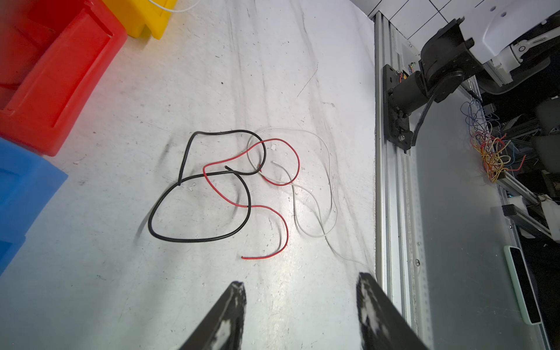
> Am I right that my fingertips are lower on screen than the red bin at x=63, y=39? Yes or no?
Yes.
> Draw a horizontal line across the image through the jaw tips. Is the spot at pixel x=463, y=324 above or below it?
In the image, the spot at pixel x=463, y=324 is below the jaw tips.
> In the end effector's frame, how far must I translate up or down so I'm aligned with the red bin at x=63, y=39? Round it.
Move the gripper 10 centimetres up.
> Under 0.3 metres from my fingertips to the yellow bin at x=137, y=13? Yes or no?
Yes.
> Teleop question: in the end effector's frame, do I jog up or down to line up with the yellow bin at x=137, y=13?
Move up.
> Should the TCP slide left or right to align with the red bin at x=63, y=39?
That's left.
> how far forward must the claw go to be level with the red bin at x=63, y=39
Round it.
That'd be 10 centimetres.
